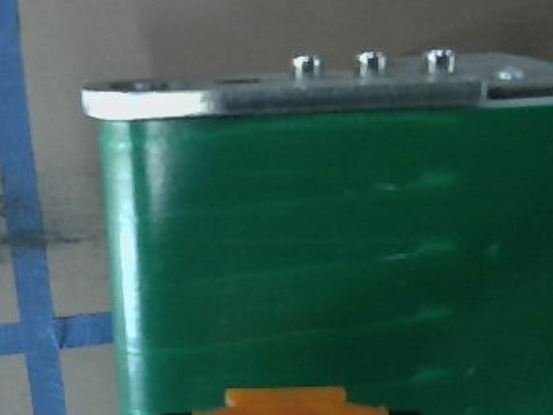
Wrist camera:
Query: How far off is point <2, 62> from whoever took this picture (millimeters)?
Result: About 214 mm
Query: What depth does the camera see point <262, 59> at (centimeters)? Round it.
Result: About 22 cm
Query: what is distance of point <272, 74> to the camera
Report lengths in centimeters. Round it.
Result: About 23 cm
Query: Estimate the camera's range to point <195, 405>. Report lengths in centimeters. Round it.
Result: About 17 cm
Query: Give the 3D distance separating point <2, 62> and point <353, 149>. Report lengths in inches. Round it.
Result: About 4 in
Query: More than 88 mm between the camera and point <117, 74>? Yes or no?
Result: Yes
